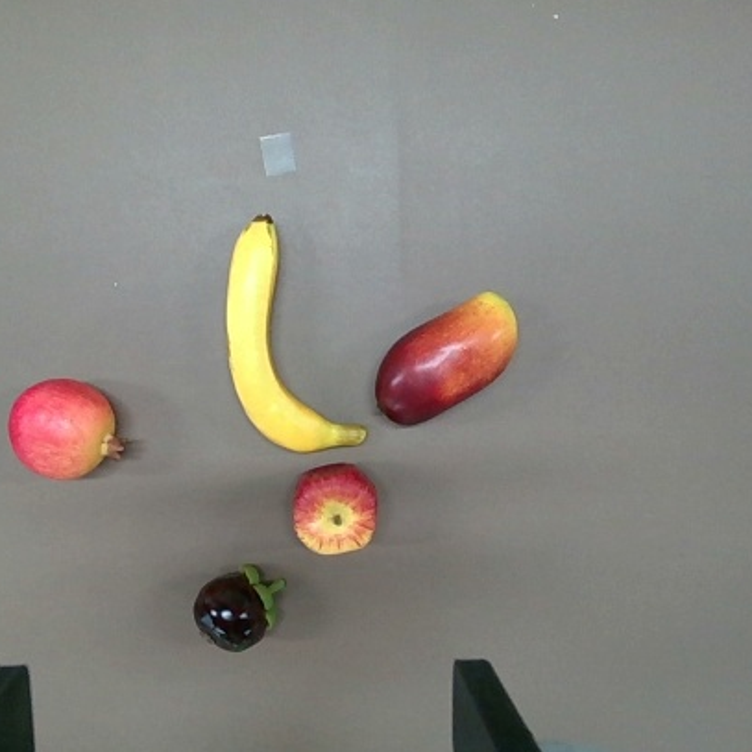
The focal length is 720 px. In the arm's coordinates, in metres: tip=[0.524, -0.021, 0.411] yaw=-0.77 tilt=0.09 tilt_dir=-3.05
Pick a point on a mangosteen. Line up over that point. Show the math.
Mangosteen: at (235, 606)
Where the gripper would land: (308, 410)
Offset right in the image ≈ -0.056 m
Offset up in the image ≈ -0.145 m
Image right, in the arm's axes = (cos(yaw), sin(yaw)) = (cos(-0.77), sin(-0.77)) = (0.718, -0.696)
Image up, in the arm's axes = (-sin(yaw), cos(yaw)) = (0.696, 0.718)
Move = offset right × image right + offset up × image up = -0.056 × (0.718, -0.696) + (-0.145) × (0.696, 0.718) = (-0.141, -0.065) m
Target = tip + move = (0.524, -0.021) + (-0.141, -0.065) = (0.383, -0.086) m
Length of the move = √((-0.141)² + (-0.065)²) = 0.155 m
Already lined up (within 0.02 m)? 0.155 ≥ 0.02, so no
